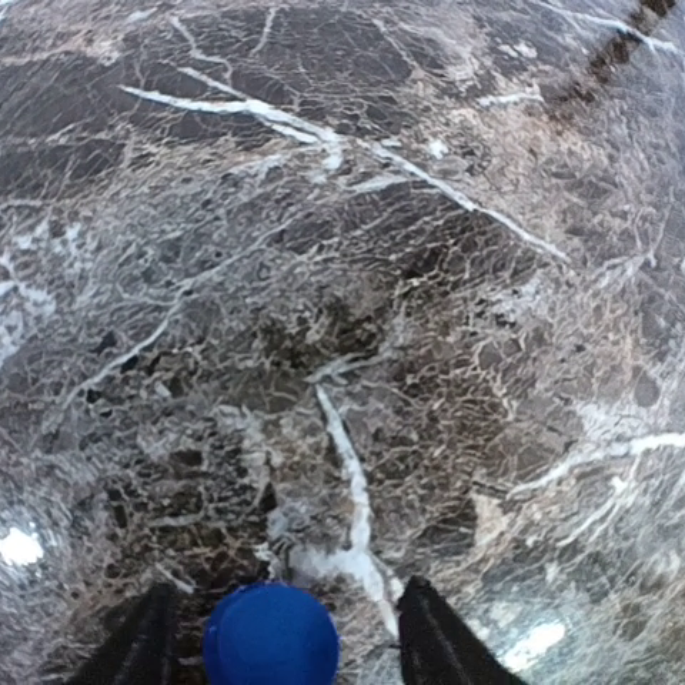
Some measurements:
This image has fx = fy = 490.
Where is the blue cap relative to my fingertips, in my own frame? 0.4 cm to the left, 0.8 cm down and 0.2 cm back
